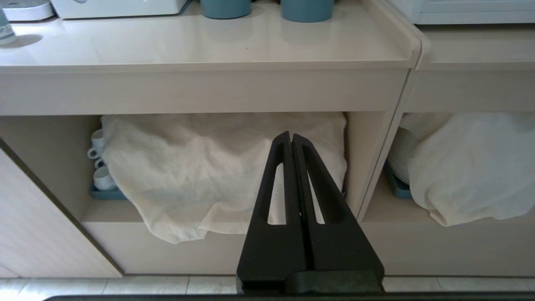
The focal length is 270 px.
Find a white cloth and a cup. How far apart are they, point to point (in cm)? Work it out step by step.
White cloth: at (184, 159), depth ≈ 76.7 cm
Cup: at (103, 180), depth ≈ 83.3 cm
Gap in the image plane ≈ 28.4 cm
Depth gap = 83.3 - 76.7 = 6.6 cm
Straight-line distance = sqrt(gap in the image plane^2 + depth gap^2) = sqrt(28.4^2 + 6.6^2) = 29.2 cm
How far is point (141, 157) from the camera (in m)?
0.778
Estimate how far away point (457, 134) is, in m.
0.684
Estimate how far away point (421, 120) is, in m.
0.726
